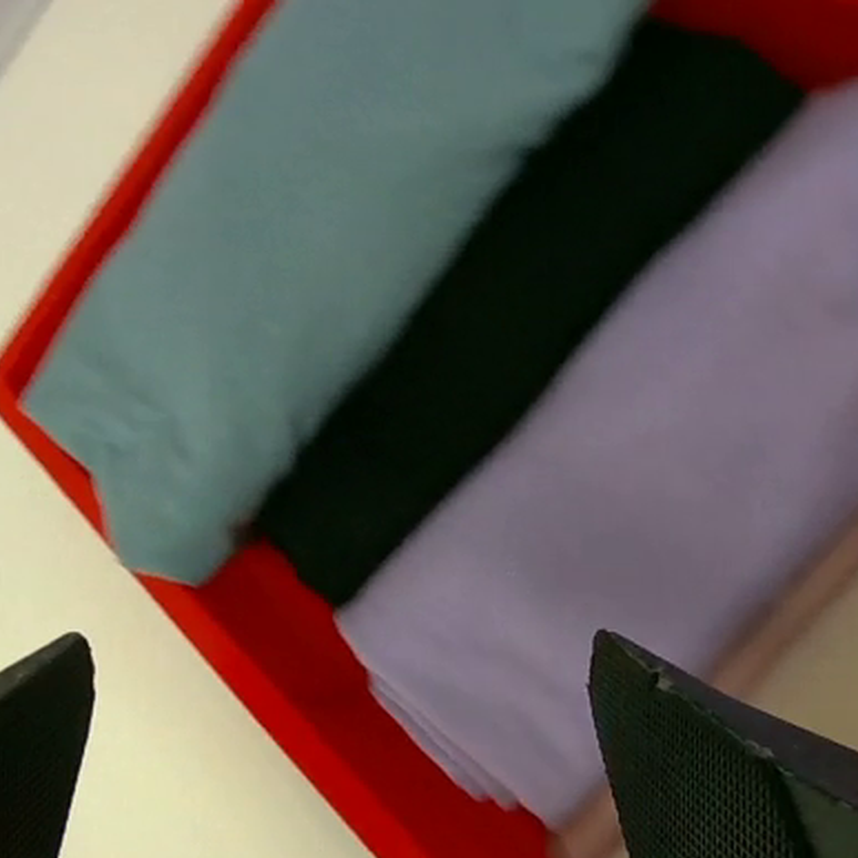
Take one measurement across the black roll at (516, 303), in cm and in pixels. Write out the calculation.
Actual size ≈ 22.7 cm
Endpoints: (294, 566), (739, 42)
Size in pixels = √((739 - 294)² + (566 - 42)²) = 687 px
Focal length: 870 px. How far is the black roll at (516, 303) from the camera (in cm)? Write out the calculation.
Depth = focal length · actual size / size in pixels = 870 · 22.7 / 687 = 28.7 cm
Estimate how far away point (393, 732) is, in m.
0.293
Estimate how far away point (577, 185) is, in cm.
28.4
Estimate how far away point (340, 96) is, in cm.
28.2
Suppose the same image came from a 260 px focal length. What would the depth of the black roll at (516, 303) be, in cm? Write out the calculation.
Depth = focal length · actual size / size in pixels = 260 · 22.7 / 687 = 8.6 cm
